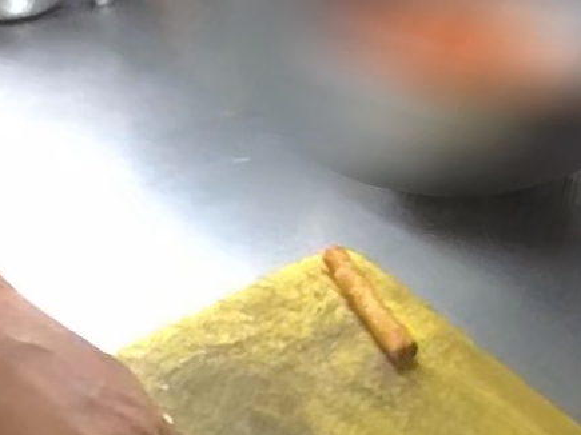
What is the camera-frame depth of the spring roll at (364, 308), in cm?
56.6
